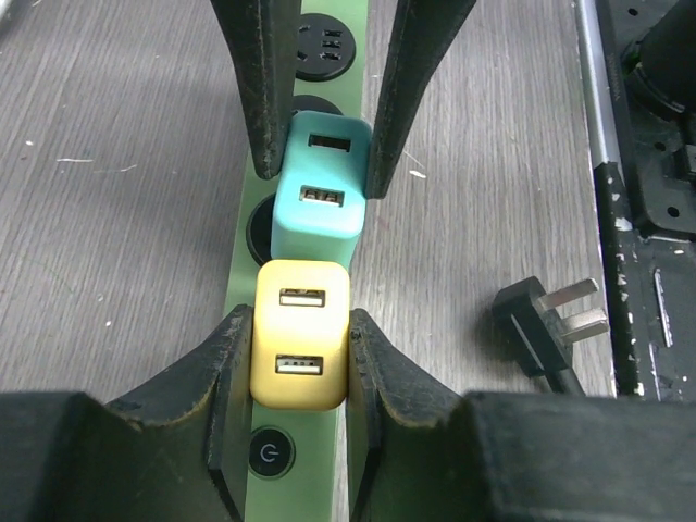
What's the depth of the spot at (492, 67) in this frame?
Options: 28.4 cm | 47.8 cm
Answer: 28.4 cm
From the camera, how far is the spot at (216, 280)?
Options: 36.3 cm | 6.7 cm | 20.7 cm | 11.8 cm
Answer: 20.7 cm
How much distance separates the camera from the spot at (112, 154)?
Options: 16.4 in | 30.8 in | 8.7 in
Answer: 8.7 in
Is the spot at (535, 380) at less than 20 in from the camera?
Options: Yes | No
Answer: Yes
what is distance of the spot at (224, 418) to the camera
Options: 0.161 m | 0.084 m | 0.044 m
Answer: 0.084 m
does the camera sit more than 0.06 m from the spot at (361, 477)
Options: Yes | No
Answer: Yes
